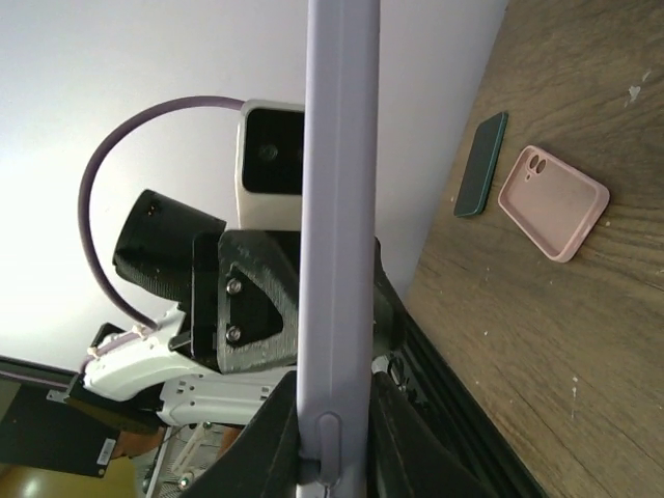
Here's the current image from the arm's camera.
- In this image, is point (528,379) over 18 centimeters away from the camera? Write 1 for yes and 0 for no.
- 1
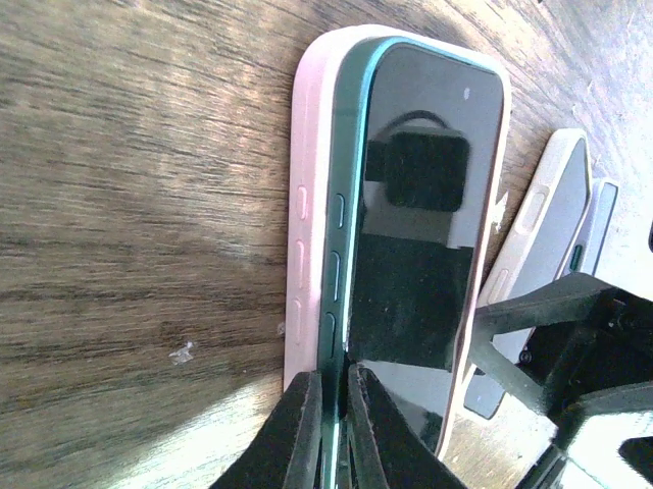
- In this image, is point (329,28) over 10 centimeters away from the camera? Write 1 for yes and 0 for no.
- 0
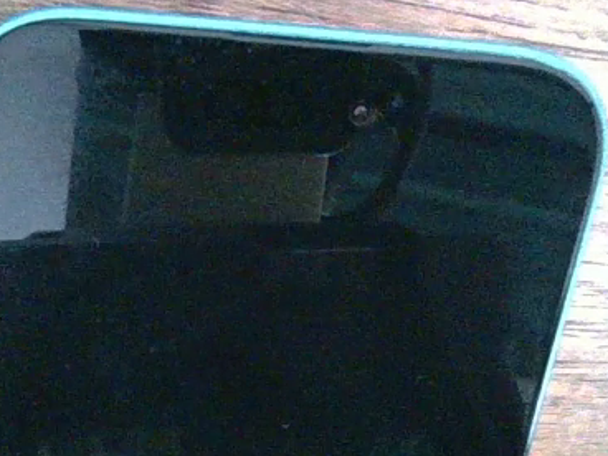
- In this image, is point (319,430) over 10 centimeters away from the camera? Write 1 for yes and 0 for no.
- 0
